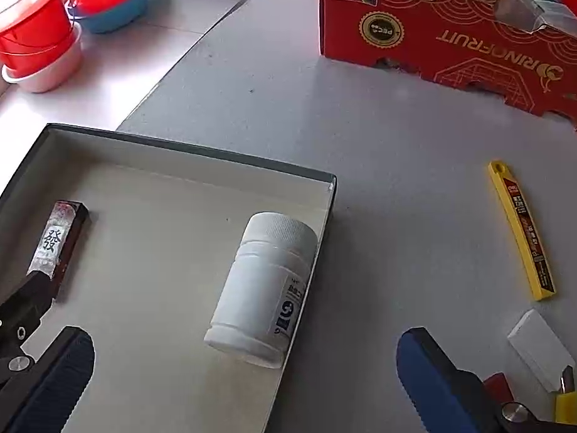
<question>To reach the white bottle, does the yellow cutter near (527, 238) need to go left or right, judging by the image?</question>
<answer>left</answer>
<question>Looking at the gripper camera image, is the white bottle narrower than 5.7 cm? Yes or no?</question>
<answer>yes</answer>
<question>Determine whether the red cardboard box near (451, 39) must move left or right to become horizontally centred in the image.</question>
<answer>left</answer>
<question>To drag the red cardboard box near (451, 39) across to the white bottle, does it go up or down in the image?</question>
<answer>down</answer>
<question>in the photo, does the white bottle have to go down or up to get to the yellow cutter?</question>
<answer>up</answer>
